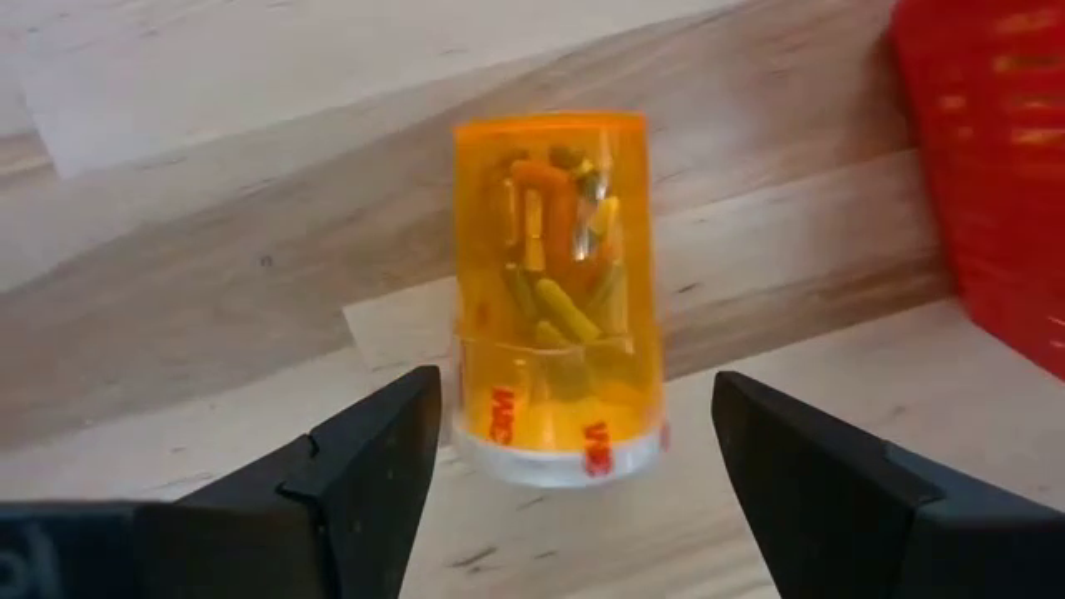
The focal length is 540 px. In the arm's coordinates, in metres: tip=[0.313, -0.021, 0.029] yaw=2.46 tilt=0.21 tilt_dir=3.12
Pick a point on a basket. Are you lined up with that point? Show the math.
Basket: at (990, 167)
Going straight down, the gripper lands at: (585, 398)
Offset right in the image ≈ 0.088 m
Offset up in the image ≈ 0.046 m
Image right, in the arm's axes = (cos(yaw), sin(yaw)) = (cos(2.46), sin(2.46)) = (-0.777, 0.630)
Image up, in the arm's axes = (-sin(yaw), cos(yaw)) = (-0.630, -0.777)
Move = offset right × image right + offset up × image up = 0.088 × (-0.777, 0.630) + 0.046 × (-0.630, -0.777) = (-0.097, 0.020) m
New position = tip + move = (0.313, -0.021) + (-0.097, 0.020) = (0.216, -0.001) m
Distance to move = √((-0.097)² + 0.020²) = 0.099 m
Lined up (within 0.02 m)? 0.099 ≥ 0.02, so no
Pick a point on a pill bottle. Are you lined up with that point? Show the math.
Pill bottle: at (558, 290)
Going straight down, the gripper lands at: (585, 398)
Offset right in the image ≈ -0.007 m
Offset up in the image ≈ 0.024 m
Image right, in the arm's axes = (cos(yaw), sin(yaw)) = (cos(2.46), sin(2.46)) = (-0.777, 0.630)
Image up, in the arm's axes = (-sin(yaw), cos(yaw)) = (-0.630, -0.777)
Move = offset right × image right + offset up × image up = -0.007 × (-0.777, 0.630) + 0.024 × (-0.630, -0.777) = (-0.010, -0.023) m
New position = tip + move = (0.313, -0.021) + (-0.010, -0.023) = (0.303, -0.044) m
Distance to move = √((-0.010)² + (-0.023)²) = 0.025 m
Lined up (within 0.02 m)? 0.025 ≥ 0.02, so no
